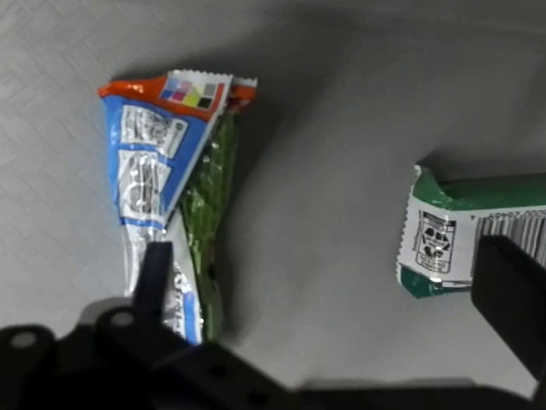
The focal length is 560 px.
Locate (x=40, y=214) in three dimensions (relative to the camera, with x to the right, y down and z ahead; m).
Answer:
(-0.086, 0.003, 0.201)

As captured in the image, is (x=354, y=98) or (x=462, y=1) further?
(x=354, y=98)

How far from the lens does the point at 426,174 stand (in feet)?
0.713

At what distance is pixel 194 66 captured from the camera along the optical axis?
7.41 inches

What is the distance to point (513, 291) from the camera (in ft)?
0.459

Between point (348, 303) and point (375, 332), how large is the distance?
0.072 ft

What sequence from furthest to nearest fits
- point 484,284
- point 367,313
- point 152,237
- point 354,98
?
1. point 367,313
2. point 354,98
3. point 152,237
4. point 484,284

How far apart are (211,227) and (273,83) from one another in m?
0.056

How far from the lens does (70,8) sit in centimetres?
17.3

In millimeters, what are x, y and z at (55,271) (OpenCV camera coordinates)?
(-85, 26, 212)

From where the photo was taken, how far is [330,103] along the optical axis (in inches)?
8.00

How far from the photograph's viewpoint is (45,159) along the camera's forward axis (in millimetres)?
192

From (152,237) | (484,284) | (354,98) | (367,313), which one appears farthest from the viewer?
(367,313)

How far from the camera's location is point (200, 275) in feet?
0.610

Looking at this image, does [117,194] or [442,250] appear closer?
[117,194]

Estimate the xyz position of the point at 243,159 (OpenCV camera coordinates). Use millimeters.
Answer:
(-11, -17, 206)

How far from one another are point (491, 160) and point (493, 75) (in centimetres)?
3.4

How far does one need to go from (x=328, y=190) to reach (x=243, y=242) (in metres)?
0.039

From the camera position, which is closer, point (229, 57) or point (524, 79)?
point (229, 57)

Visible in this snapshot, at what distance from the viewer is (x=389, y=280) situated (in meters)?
0.243

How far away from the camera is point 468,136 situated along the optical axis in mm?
219

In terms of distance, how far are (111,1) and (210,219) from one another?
0.252 ft

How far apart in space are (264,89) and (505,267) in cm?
9.7
